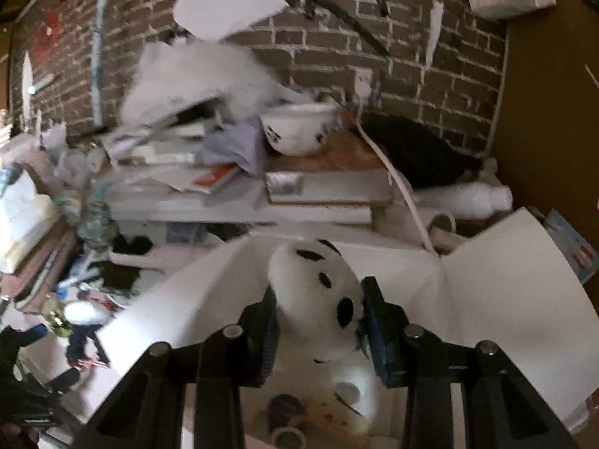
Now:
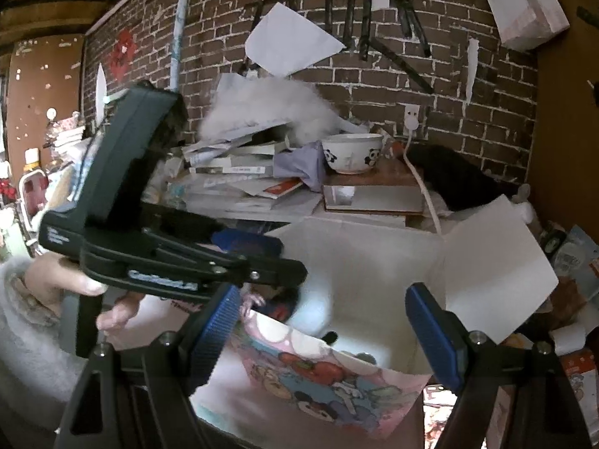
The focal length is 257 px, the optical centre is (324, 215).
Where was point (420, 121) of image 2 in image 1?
[372, 87]
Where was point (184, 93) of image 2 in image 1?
[107, 71]
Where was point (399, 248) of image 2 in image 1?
[379, 269]
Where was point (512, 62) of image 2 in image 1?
[479, 29]
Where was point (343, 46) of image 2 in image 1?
[287, 5]
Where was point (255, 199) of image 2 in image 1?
[185, 194]
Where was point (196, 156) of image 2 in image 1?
[117, 146]
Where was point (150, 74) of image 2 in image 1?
[73, 54]
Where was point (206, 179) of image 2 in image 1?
[128, 173]
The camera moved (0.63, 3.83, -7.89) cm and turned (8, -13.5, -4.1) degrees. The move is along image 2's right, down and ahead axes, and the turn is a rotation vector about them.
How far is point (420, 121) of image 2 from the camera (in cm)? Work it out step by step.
In image 1: (372, 87)
Lens distortion: too large to triangulate
Estimated depth ≈ 61.6 cm
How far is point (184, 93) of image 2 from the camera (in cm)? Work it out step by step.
In image 1: (107, 71)
Lens distortion: too large to triangulate
Estimated depth ≈ 79.9 cm
